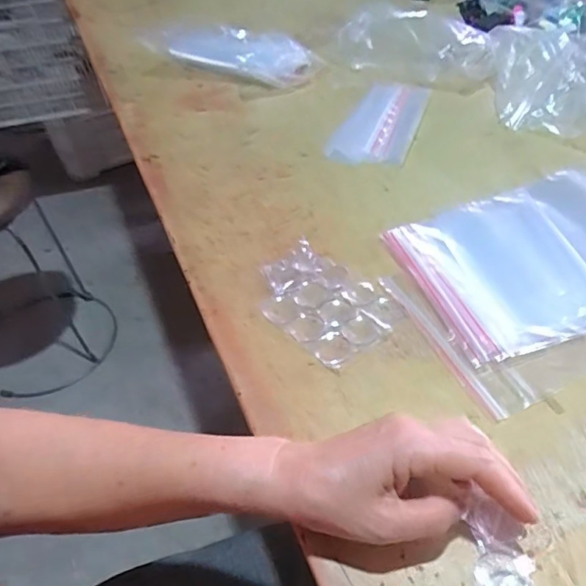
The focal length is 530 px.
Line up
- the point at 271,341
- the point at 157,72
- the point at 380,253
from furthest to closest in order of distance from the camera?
the point at 157,72
the point at 380,253
the point at 271,341

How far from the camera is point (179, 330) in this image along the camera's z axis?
1.517 metres

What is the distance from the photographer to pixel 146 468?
12.48 inches

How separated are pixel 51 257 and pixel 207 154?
3.804 feet

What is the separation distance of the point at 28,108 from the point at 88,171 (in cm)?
38.0

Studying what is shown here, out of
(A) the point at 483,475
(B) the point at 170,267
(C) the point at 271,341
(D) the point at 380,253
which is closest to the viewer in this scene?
(A) the point at 483,475

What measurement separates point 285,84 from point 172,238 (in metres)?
0.341

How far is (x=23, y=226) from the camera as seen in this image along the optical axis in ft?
5.338

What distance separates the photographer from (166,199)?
59.9 centimetres

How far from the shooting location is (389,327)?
1.447ft

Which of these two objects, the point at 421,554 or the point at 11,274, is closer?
the point at 421,554

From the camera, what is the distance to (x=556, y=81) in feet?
2.186

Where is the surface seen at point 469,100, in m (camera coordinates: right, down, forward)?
(0.236, -0.254, 0.726)

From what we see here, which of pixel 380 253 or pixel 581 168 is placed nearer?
pixel 380 253

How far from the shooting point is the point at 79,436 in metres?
0.343

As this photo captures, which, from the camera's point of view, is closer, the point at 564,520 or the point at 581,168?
the point at 564,520

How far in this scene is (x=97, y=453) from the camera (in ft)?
1.087

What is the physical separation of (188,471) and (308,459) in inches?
2.79

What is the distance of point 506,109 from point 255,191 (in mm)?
339

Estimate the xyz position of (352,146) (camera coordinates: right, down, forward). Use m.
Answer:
(0.070, -0.168, 0.640)

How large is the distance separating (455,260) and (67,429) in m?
0.346

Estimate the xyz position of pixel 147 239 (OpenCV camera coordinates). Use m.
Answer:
(-0.416, -0.148, 1.614)

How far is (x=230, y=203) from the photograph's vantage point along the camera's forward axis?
0.587m
